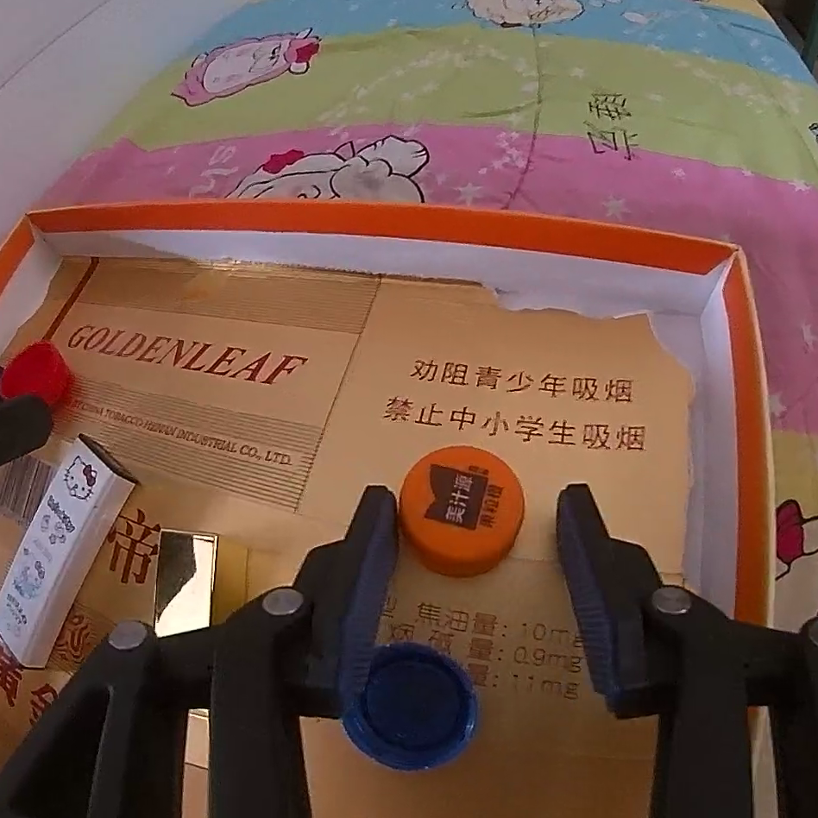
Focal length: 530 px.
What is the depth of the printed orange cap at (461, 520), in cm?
13.0
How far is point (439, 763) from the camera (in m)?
0.09
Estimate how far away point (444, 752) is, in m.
0.09
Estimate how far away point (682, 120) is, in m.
0.23
